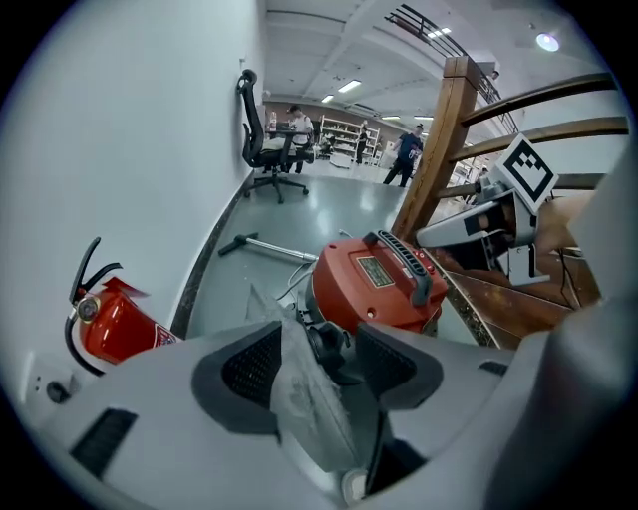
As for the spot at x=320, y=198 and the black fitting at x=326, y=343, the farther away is the spot at x=320, y=198.
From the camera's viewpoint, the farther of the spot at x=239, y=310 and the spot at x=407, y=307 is the spot at x=239, y=310.
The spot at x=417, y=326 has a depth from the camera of 6.7 inches.
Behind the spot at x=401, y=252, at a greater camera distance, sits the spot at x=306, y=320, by 2.0 inches.
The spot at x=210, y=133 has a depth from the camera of 23.6 inches.
